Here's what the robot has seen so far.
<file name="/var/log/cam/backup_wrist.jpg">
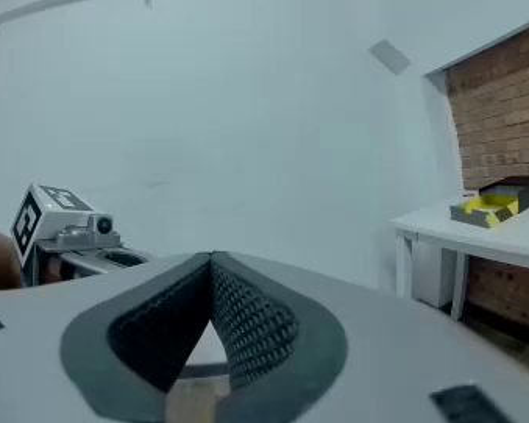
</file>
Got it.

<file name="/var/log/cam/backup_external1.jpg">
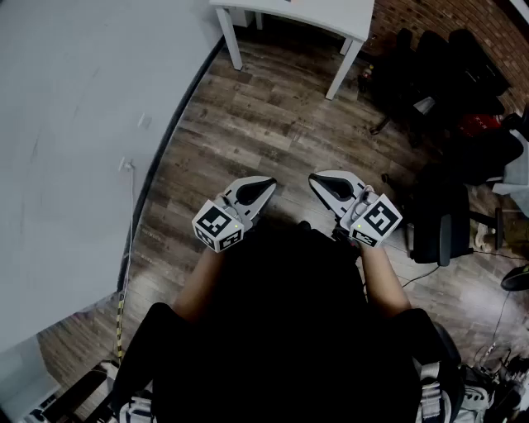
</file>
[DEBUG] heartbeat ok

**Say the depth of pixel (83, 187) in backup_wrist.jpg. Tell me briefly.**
Maybe 911 mm.

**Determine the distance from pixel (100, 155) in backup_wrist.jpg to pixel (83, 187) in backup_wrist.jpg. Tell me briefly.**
181 mm or so.

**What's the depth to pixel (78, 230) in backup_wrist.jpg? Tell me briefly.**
Pixel (78, 230) in backup_wrist.jpg sits about 196 mm away.

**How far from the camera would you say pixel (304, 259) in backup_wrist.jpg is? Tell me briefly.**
1228 mm or so.

